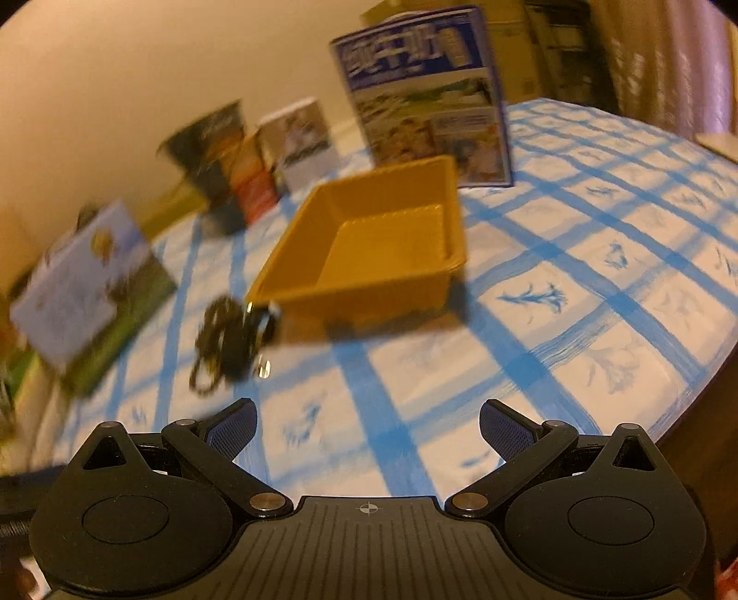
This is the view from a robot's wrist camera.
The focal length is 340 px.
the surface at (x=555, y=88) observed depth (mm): 1108
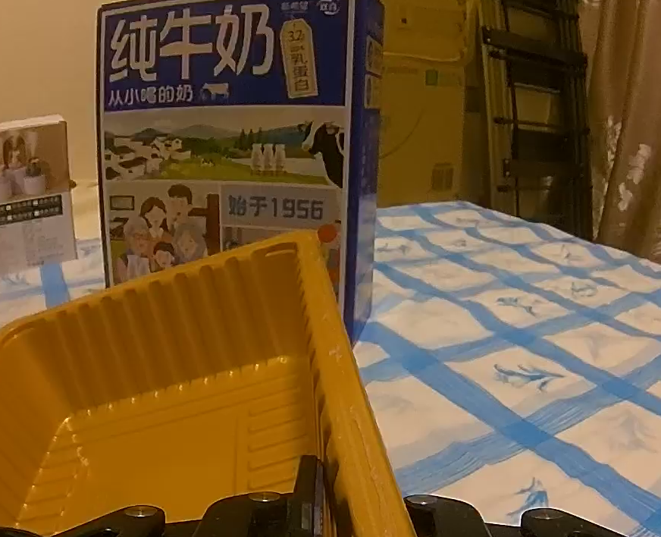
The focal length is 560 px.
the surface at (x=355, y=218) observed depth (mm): 412
